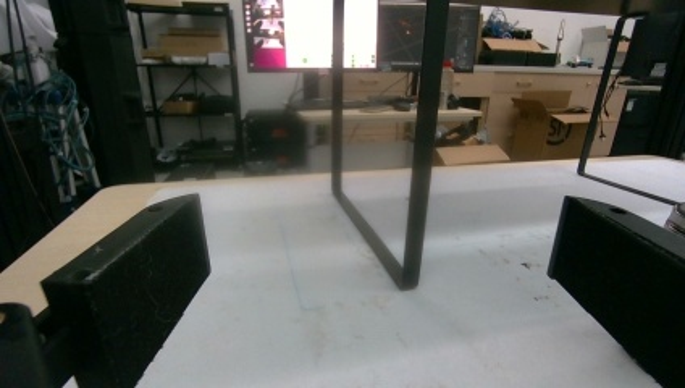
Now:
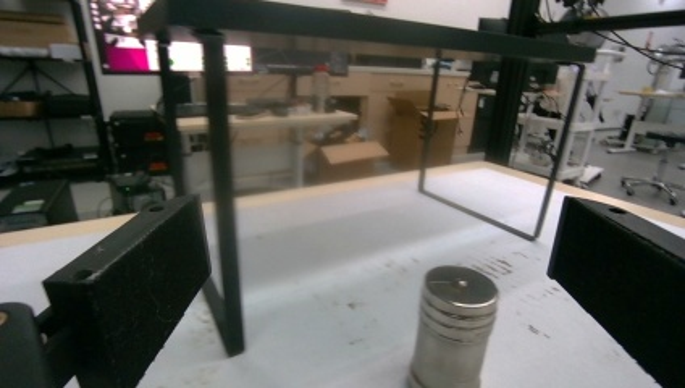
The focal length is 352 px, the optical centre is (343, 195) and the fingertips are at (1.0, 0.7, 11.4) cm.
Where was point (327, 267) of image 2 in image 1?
[487, 229]
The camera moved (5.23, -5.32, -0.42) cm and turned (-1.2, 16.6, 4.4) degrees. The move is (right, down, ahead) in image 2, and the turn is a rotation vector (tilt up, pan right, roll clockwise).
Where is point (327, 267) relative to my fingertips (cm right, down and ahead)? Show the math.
Match in image 1: (487, 229)
Lens distortion: small
Corrected for the turn = (487, 229) rotated by (1.2, -16.6, -4.4) degrees = (379, 213)
Disparity in y = 213 - 267 = -54 px
Pixels from centre = 213 - 195 = 18 px
Depth = (focal length · move down - pixels from centre · move ahead) / disparity = (352 · (-5.32) - 18 · (-0.42)) / (-54) = (-1872.64 - (-7.56)) / (-54) = -1865.08 / (-54) = 34.5 cm
Right of the camera = (x - centre x) · depth / focal length = (327 - 343) · 34.5 / 352 = -1.6 cm
Down from the camera = (y - centre y) · depth / focal length = (267 - 195) · 34.5 / 352 = 7.1 cm
From the fingertips = (right, down, depth) - fingertips = (-1.6, 7.1, 34.5) - (1.0, 0.7, 11.4) = (-2.6, 6.4, 23.1) cm
Between the fingers? no
